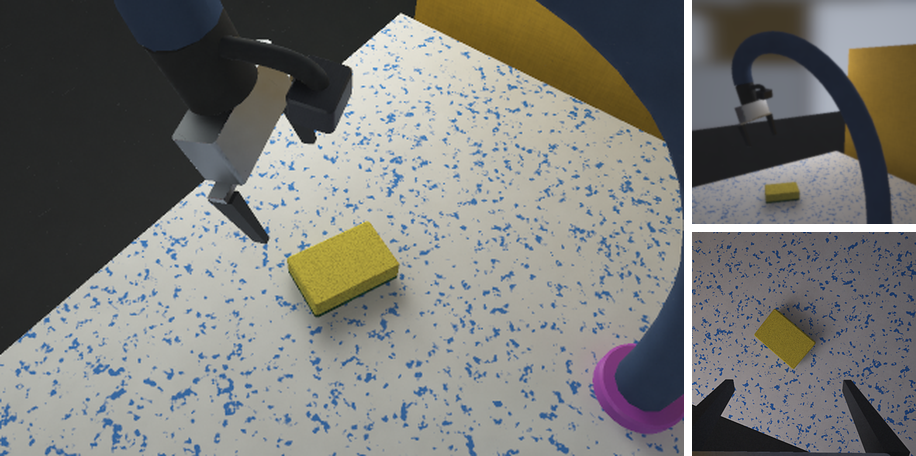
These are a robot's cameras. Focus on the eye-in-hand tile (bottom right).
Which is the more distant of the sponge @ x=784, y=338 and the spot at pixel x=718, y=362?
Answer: spot at pixel x=718, y=362
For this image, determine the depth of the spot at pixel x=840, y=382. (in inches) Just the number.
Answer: 13.0
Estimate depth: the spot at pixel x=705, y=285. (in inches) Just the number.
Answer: 13.8
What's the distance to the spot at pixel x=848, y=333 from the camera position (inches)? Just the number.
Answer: 12.8
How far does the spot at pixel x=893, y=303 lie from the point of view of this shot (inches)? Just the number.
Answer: 12.3
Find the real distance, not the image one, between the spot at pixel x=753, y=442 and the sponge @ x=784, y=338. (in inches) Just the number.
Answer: 53.4
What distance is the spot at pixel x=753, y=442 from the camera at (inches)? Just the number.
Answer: 50.8
